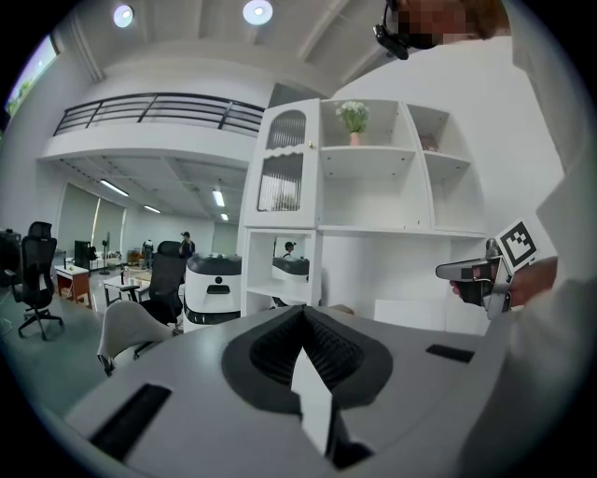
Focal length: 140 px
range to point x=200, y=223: 4.0 meters.
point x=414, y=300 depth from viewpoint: 0.7 meters.
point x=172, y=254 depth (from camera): 1.2 meters.
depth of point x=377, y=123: 0.6 meters.
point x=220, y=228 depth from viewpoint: 4.0 meters.
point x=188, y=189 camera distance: 2.7 meters.
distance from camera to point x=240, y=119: 1.9 meters.
